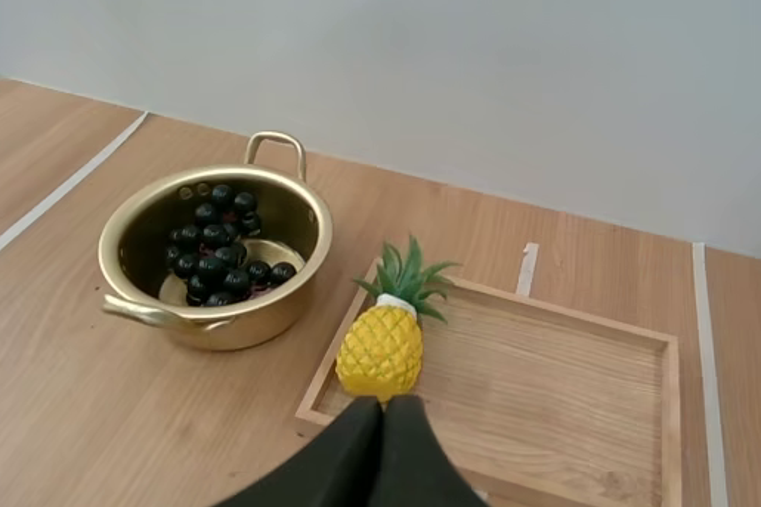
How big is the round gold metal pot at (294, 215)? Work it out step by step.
Actual size ≈ 17.1 cm
Edges: (106, 310), (325, 207)
Size in pixels = √((325 − 106)² + (310 − 207)²) = 242 px
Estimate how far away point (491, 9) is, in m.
0.467
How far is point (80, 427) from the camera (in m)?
0.387
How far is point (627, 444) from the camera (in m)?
0.411
